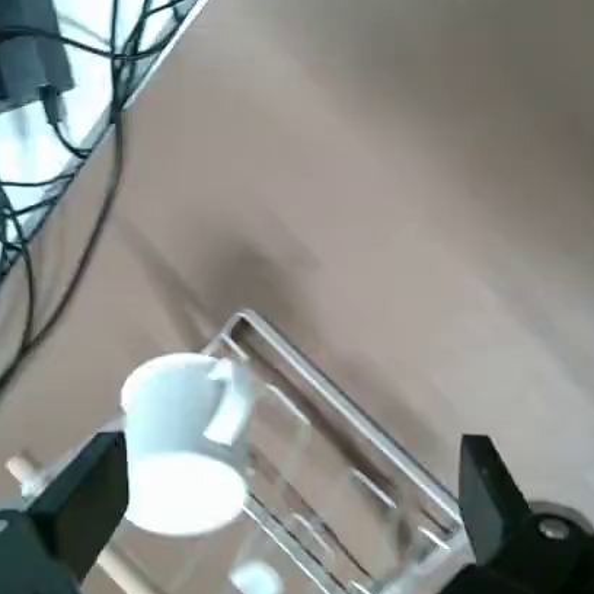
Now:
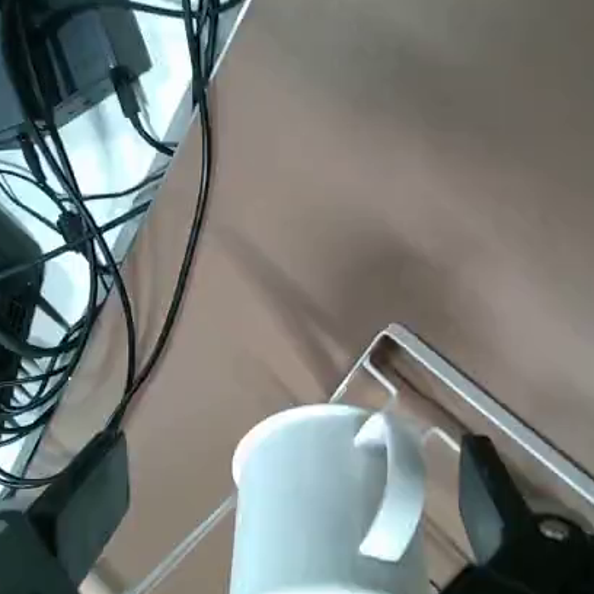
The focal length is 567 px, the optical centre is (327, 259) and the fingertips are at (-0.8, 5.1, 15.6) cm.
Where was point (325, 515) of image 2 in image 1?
[184, 415]
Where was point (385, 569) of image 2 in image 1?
[216, 444]
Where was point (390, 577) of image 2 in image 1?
[219, 449]
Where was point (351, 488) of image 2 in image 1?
[202, 401]
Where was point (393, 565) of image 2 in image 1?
[222, 443]
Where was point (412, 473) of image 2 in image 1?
[243, 394]
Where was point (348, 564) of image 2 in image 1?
[196, 441]
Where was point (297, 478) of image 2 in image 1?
[168, 394]
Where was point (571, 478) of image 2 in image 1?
[361, 424]
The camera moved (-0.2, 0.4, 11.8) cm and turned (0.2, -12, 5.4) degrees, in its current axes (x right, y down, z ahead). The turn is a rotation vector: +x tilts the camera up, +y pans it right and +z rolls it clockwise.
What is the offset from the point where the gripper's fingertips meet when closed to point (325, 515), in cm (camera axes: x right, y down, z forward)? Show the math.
Match in image 1: (184, 415)
Lens distortion: small
Corrected for the turn = (184, 415) rotated by (-0.2, 12, -5.4) degrees = (320, 420)
Shift in y = 420 - 515 = -95 px
Pixels from centre = 420 - 259 = 161 px
Depth = (focal length × move down - pixels from centre × move ahead) / shift = (567 × 0.4 - 161 × 11.8) / (-95) = (226.8 - 1899.8) / (-95) = -1673 / (-95) = 17.6 cm
Right of the camera = (x - centre x) × depth / focal length = (325 - 327) × 17.6 / 567 = -0.1 cm
Down from the camera = (y - centre y) × depth / focal length = (515 - 259) × 17.6 / 567 = 7.9 cm
Offset = (right, down, depth) - fingertips = (-0.1, 7.9, 17.6) - (-0.8, 5.1, 15.6) = (0.7, 2.8, 2.0) cm
Is that point where the fingertips would close? no
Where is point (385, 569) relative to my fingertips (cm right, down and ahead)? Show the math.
Match in image 1: (216, 444)
Lens distortion: small
Corrected for the turn = (216, 444) rotated by (-0.2, 12, -5.4) degrees = (354, 447)
Shift in y = 447 - 569 = -122 px
Pixels from centre = 447 - 259 = 188 px
Depth = (focal length × move down - pixels from centre × move ahead) / shift = (567 × 0.4 - 188 × 11.8) / (-122) = (226.8 - 2218.4) / (-122) = -1991.6 / (-122) = 16.3 cm
Right of the camera = (x - centre x) × depth / focal length = (385 - 327) × 16.3 / 567 = 1.7 cm
Down from the camera = (y - centre y) × depth / focal length = (569 - 259) × 16.3 / 567 = 8.9 cm
Offset = (right, down, depth) - fingertips = (1.7, 8.9, 16.3) - (-0.8, 5.1, 15.6) = (2.5, 3.8, 0.7) cm
Is that point where the fingertips would close? no
